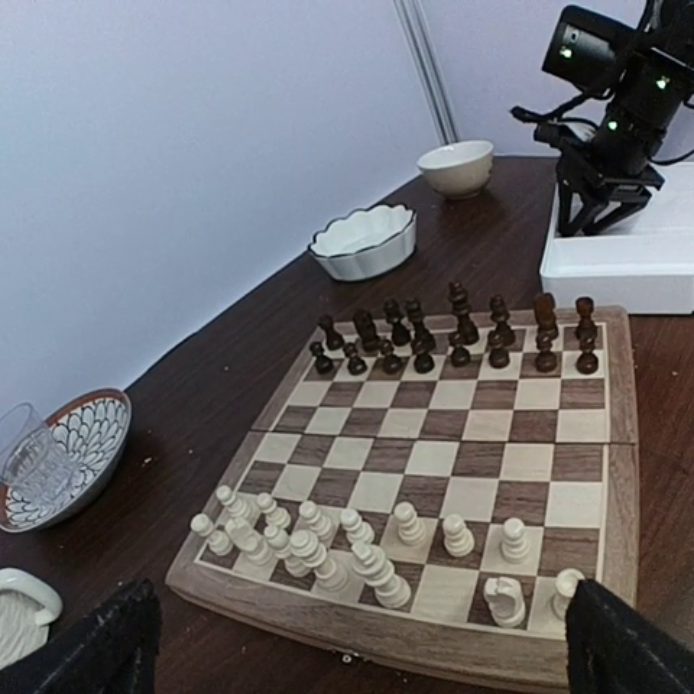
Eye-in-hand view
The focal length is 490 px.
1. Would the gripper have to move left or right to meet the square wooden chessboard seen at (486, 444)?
right
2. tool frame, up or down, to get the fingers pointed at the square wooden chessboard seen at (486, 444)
down
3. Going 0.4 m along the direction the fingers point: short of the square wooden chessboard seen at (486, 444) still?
no
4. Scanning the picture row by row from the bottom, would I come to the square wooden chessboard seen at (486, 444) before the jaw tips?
no
